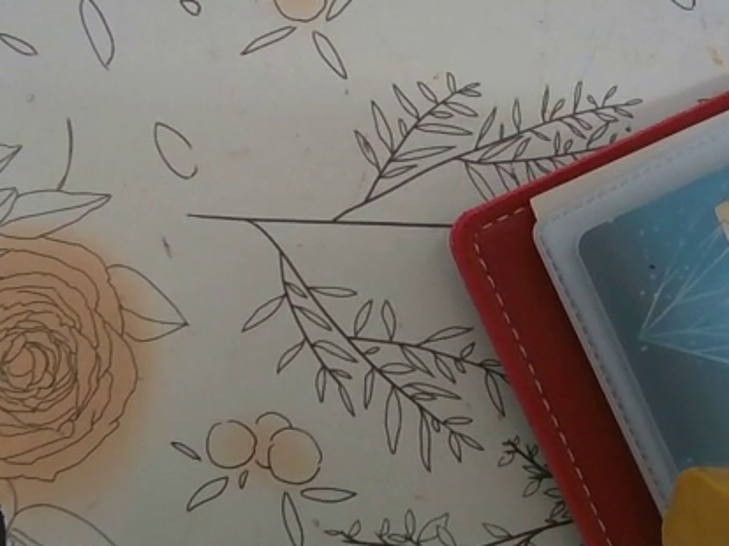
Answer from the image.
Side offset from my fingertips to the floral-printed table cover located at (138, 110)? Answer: For the floral-printed table cover located at (138, 110): 3.3 cm to the left.
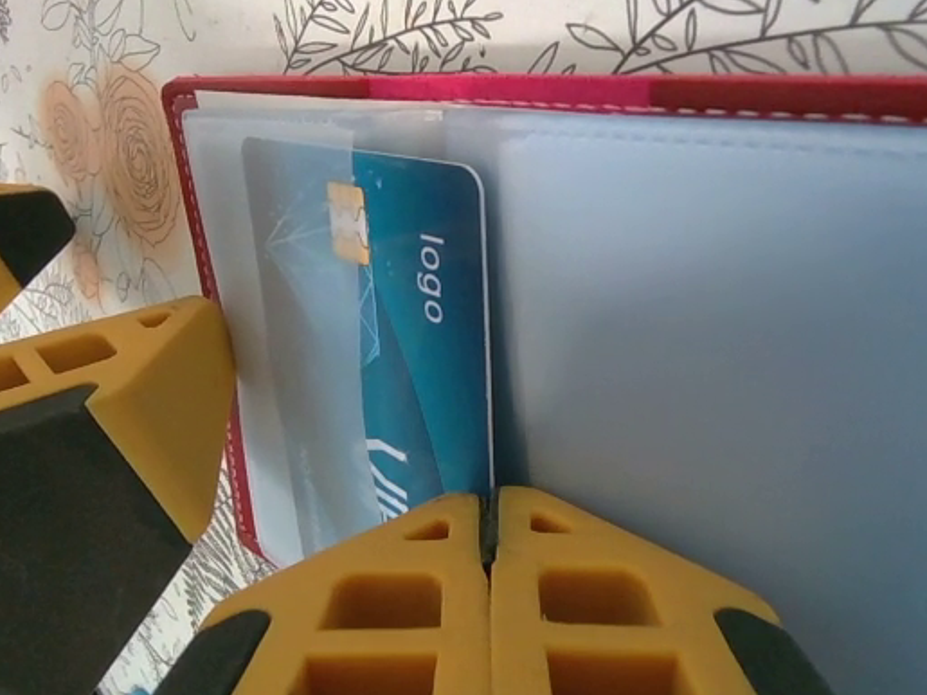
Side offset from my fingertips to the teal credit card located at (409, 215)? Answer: For the teal credit card located at (409, 215): 1.1 cm to the left.
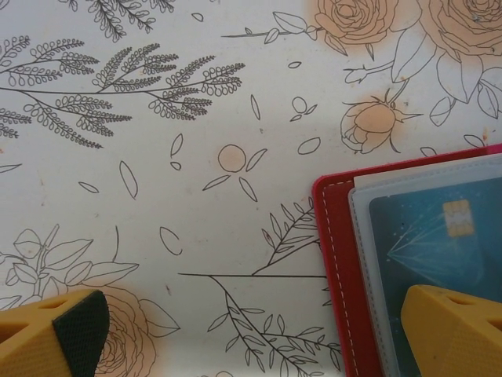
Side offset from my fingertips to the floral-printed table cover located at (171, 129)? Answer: For the floral-printed table cover located at (171, 129): 2.8 cm to the left.
